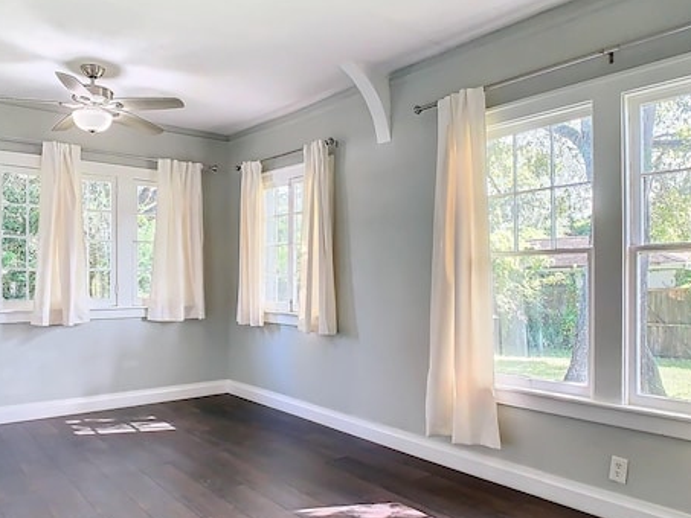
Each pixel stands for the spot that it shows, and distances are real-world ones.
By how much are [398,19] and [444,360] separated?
1.98m

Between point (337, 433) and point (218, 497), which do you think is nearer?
point (218, 497)

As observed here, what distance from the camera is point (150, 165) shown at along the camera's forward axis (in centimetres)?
513

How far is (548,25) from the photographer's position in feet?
9.97

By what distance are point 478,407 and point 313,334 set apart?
5.72 ft

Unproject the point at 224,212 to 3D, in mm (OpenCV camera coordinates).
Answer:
(-1262, -480, 5594)

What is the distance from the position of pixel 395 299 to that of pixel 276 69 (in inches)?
71.9

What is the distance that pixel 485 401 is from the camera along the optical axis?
10.0ft

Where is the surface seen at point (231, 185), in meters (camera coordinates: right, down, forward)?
(-1.20, -0.77, 5.62)

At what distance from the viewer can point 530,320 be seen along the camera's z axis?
311cm

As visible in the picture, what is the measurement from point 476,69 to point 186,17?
1725 mm

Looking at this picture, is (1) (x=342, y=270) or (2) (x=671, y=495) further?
(1) (x=342, y=270)

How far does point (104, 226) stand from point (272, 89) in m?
2.04

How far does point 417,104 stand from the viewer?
371 cm

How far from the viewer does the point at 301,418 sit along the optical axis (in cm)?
453

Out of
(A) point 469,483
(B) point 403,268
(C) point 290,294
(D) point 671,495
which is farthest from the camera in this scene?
(C) point 290,294

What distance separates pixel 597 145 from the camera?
9.22 feet

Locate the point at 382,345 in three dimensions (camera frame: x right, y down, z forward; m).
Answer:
(0.26, 0.63, 3.90)

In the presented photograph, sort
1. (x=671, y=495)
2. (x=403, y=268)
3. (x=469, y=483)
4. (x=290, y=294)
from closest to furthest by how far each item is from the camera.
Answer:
(x=671, y=495)
(x=469, y=483)
(x=403, y=268)
(x=290, y=294)

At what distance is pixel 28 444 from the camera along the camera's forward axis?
146 inches

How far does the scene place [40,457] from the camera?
135 inches

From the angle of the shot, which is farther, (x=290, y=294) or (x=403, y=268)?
(x=290, y=294)

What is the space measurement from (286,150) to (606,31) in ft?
9.12
